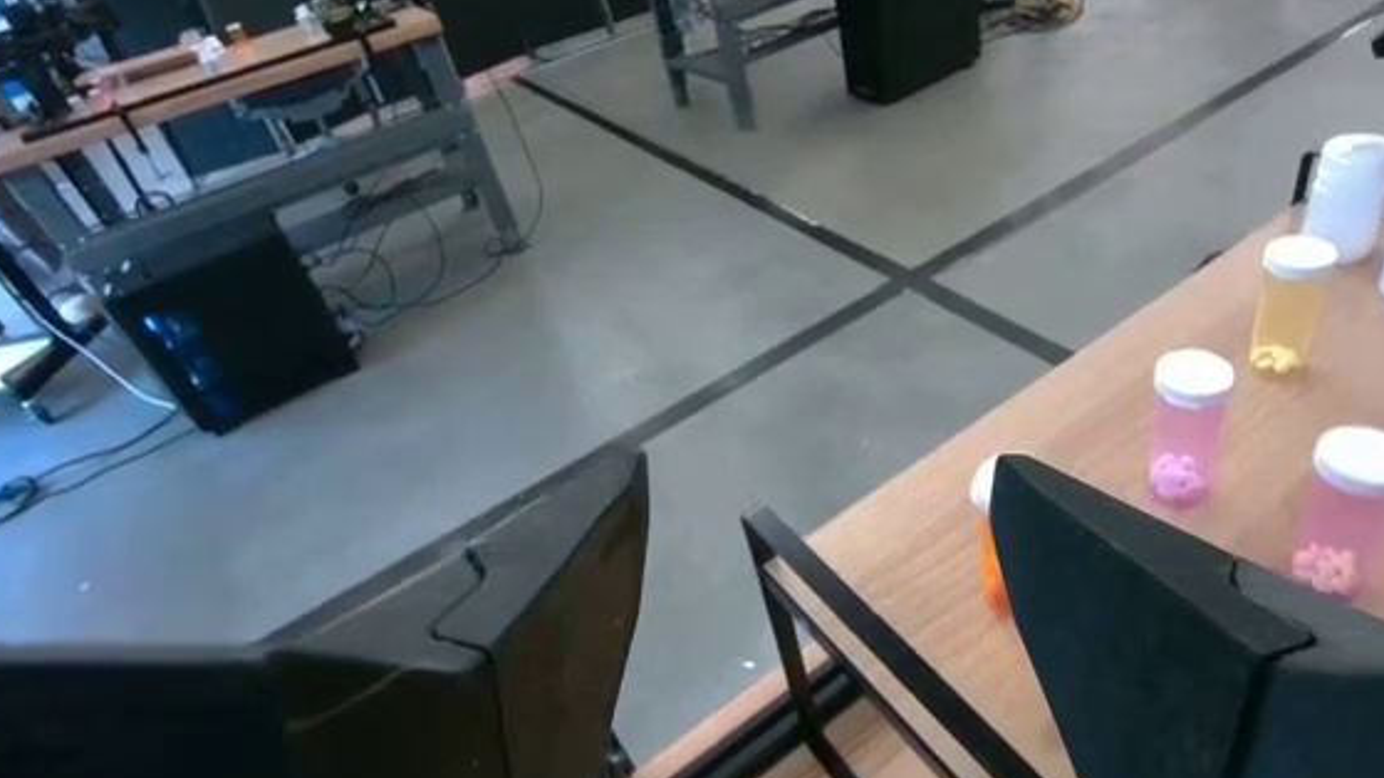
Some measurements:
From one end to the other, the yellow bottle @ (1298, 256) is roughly 65 millimetres.
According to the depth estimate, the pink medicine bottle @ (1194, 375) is 295 millimetres from the camera.
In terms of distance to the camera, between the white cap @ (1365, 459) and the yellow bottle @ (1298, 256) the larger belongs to the yellow bottle.
